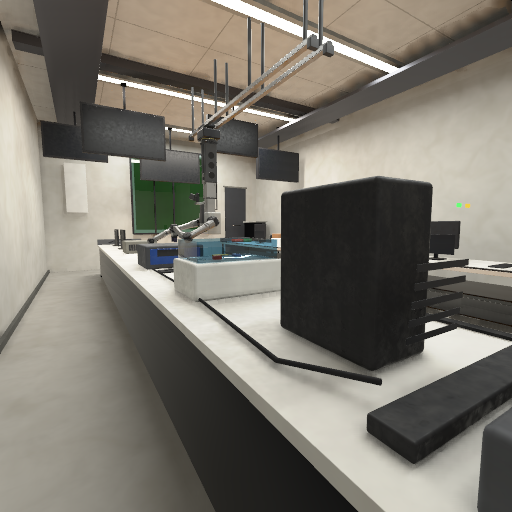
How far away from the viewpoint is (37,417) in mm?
1919

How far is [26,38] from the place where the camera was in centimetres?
414.3

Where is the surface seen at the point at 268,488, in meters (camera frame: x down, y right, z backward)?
(0.639, 0.034, -0.822)

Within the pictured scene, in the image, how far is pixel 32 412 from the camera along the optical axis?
1.970 meters

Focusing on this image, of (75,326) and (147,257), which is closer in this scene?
(147,257)

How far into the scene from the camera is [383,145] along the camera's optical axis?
6.361m

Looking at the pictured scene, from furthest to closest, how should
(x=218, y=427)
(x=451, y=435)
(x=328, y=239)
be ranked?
(x=218, y=427) > (x=328, y=239) > (x=451, y=435)

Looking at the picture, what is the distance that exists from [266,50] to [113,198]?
6.025 metres

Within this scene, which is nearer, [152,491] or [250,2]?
[152,491]

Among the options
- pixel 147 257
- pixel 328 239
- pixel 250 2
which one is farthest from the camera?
pixel 250 2

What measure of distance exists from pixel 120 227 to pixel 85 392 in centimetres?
732.5

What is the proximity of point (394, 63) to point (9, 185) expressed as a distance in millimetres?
6045

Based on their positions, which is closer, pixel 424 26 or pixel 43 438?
pixel 43 438

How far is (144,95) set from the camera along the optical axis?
619.7 centimetres

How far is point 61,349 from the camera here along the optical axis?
2.981 metres

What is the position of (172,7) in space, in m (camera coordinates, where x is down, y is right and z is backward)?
(-3.082, -1.036, -3.709)

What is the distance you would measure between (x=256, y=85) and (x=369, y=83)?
11.996 ft

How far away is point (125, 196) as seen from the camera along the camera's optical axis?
8757mm

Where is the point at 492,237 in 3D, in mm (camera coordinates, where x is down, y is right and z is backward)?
(-295, 3775, -4773)

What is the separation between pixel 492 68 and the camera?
4.656m

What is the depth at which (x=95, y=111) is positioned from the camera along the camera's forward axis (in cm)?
528.9

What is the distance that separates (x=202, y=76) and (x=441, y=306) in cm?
534.3

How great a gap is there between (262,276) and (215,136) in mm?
2418
